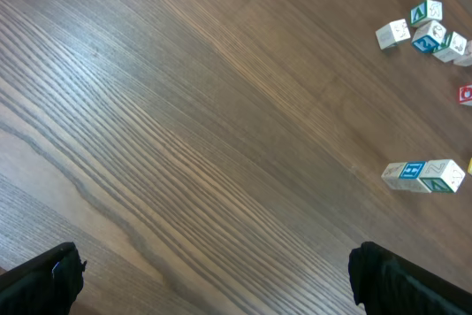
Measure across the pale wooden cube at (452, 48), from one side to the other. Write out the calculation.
True size ≈ 3.8 cm
Opposite edges: (443, 41), (461, 56)
Apparent size = √((461 − 443)² + (56 − 41)²) = 23 px
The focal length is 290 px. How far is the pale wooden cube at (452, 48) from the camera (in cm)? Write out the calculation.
Depth = focal length × true size / apparent size = 290 × 3.8 / 23 = 47.9 cm
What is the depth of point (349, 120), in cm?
42.3
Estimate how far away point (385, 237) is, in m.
0.422
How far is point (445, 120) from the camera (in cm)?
47.5
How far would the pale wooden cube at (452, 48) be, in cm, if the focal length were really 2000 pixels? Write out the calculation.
Depth = focal length × true size / apparent size = 2000 × 3.8 / 23 = 330.4 cm
